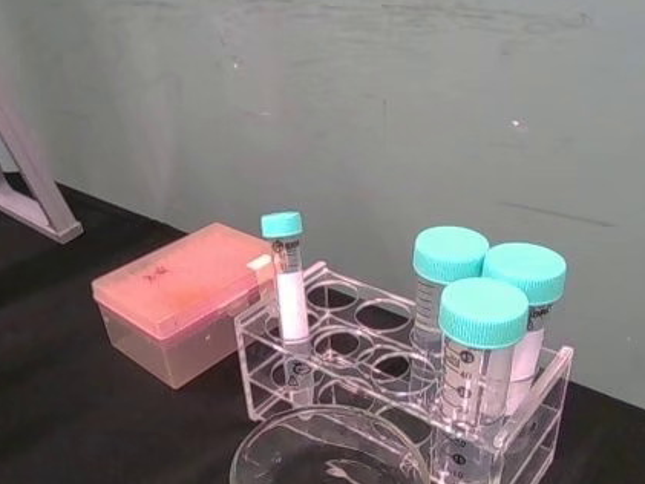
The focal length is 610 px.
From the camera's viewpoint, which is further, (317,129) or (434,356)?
(317,129)

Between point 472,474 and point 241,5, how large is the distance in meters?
0.69

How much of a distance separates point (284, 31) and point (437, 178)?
269 millimetres

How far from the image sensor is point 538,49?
58.6 centimetres

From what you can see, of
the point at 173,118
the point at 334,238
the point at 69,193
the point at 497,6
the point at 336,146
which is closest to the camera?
the point at 497,6

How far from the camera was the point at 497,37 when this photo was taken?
1.990 ft

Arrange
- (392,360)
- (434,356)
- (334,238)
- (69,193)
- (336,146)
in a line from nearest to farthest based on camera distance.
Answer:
(434,356), (392,360), (69,193), (336,146), (334,238)

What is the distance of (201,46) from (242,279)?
576 mm

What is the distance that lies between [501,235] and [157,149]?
0.63 metres

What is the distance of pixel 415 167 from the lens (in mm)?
727

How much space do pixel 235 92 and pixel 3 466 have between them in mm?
640

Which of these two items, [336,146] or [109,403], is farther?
[336,146]

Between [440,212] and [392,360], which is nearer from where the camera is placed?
[392,360]

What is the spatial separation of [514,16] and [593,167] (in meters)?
0.16

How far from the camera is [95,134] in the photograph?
117.9 cm

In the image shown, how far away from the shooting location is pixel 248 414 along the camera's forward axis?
1.177ft

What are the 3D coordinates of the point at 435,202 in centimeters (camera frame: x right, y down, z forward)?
(13.3, -4.5, 73.0)

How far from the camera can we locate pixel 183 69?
925mm

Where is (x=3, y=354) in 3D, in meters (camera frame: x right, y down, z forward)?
(-0.236, 0.083, 0.427)

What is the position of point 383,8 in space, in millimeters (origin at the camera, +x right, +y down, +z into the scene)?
(65, -251, 669)

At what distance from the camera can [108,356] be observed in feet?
1.37

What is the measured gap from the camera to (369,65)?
27.93 inches

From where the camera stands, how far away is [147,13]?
0.92 meters
